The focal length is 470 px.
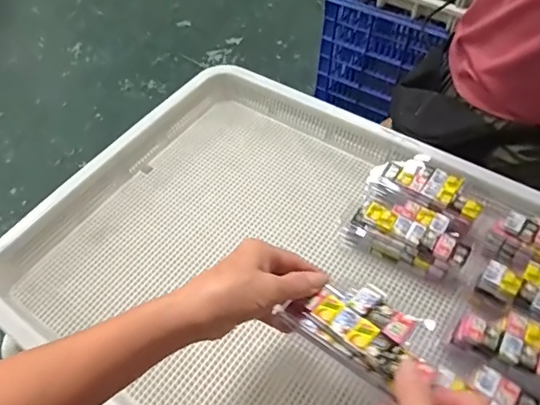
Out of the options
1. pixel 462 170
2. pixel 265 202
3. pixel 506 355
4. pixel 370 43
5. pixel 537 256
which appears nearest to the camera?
pixel 506 355

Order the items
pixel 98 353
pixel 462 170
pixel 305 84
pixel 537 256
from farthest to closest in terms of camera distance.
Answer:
pixel 305 84 → pixel 462 170 → pixel 537 256 → pixel 98 353

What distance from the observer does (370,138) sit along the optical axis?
0.68 metres

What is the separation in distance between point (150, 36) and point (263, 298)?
1.92 metres

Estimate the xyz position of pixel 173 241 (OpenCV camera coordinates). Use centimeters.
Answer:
(-14.3, 5.8, 67.4)

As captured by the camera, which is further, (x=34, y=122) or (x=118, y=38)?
(x=118, y=38)

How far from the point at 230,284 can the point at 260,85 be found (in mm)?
452

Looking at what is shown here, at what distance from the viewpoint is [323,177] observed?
2.266 feet

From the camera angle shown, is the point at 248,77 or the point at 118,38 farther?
the point at 118,38

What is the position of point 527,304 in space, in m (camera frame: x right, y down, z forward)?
(0.258, 0.103, 0.485)

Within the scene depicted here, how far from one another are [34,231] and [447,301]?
51.3cm

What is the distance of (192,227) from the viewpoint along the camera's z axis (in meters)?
0.68

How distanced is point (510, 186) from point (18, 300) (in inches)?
24.65

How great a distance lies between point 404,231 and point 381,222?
2.8 centimetres

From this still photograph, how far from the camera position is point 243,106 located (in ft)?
2.41

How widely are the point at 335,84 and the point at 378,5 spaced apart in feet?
0.97

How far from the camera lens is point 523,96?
649 mm

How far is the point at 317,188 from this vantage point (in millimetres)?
688

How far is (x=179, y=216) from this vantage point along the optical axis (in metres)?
0.68

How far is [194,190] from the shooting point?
68.5 centimetres

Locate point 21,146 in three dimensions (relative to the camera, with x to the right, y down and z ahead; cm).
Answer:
(-89.2, -19.8, 162.9)

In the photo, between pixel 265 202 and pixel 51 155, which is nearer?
pixel 265 202

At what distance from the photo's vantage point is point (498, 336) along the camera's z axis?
46.0 centimetres
